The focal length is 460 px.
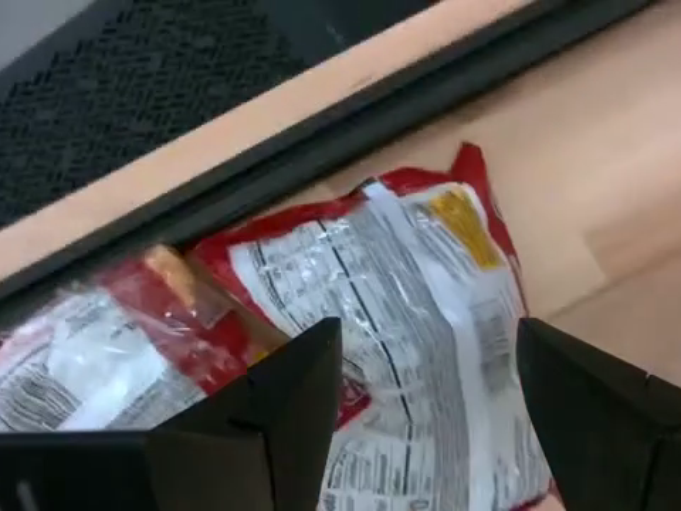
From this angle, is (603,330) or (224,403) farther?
(603,330)

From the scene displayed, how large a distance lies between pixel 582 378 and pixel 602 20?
153mm

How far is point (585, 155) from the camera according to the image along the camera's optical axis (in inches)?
6.73

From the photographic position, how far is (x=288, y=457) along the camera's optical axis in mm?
67

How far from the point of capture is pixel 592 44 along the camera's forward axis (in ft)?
0.559

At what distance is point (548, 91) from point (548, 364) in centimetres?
13.0

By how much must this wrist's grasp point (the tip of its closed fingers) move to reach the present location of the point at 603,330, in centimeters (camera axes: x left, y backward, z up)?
(-8.2, -6.2, -0.9)

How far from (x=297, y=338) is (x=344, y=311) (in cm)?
5.5

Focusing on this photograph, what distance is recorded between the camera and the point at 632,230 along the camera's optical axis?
168 millimetres

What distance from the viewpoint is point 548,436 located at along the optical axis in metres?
0.085

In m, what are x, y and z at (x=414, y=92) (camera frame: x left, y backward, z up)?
(-0.028, -0.170, 0.061)

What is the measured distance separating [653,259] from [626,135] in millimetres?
50

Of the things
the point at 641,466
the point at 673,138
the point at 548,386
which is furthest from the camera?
the point at 673,138

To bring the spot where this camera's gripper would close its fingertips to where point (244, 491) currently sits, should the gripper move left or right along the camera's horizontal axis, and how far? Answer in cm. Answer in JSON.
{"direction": "left", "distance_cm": 3.2}

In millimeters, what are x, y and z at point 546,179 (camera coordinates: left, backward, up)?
(-81, -173, 30)

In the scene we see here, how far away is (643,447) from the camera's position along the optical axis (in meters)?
0.057

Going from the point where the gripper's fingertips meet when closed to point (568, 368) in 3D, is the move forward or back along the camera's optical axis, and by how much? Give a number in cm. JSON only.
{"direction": "back", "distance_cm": 3.2}

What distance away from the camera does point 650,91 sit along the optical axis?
0.550ft

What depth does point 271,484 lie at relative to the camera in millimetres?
61

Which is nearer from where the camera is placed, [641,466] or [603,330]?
[641,466]

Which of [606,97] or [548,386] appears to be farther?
[606,97]

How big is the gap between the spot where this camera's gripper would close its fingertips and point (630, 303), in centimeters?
11.1

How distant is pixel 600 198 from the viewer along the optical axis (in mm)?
170

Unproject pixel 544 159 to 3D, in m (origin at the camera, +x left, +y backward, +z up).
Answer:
(-0.080, -0.173, 0.038)

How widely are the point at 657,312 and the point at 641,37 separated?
0.357 ft

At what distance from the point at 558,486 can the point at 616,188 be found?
0.427ft

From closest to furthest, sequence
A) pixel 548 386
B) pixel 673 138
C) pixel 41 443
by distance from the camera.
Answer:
pixel 41 443 → pixel 548 386 → pixel 673 138
